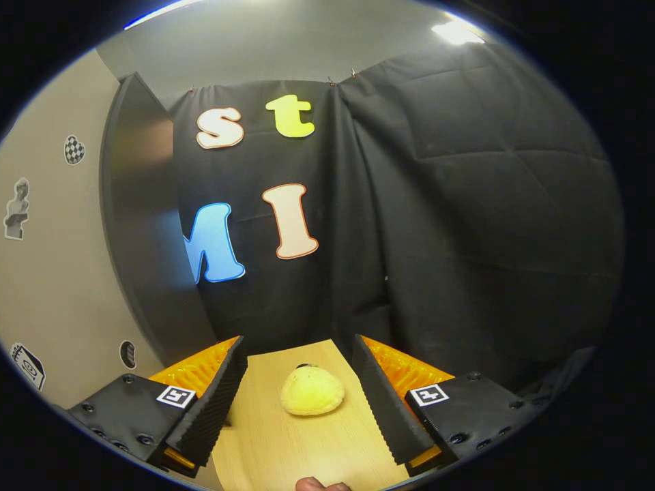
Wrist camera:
[request] Now find how far the spot at pixel (348, 303) is from the spot at pixel (269, 101). (Unit: centimeters) Reply in plain English.
[reply] The vector from the spot at pixel (269, 101) to the spot at pixel (348, 303) has a length of 109.1 cm.
[request] What's the z-distance of the spot at pixel (434, 363) from the camera, in centimeters? Reply in plain English.
[reply] Relative to the camera, the spot at pixel (434, 363) sits at a depth of 66.5 cm.
[request] What is the depth value of the spot at pixel (423, 131), in centimeters? Reply in plain English.
[reply] Relative to the camera, the spot at pixel (423, 131) sits at a depth of 60.5 cm.
[request] what depth is the spot at pixel (348, 303) at
(Unit: centimeters) Reply in plain English.
[reply] The camera depth at the spot at pixel (348, 303) is 88.4 cm.
[request] Give the depth of the spot at pixel (262, 183) relative to the camera. (Unit: centimeters) Reply in plain English.
[reply] The spot at pixel (262, 183) has a depth from the camera of 77.2 cm.
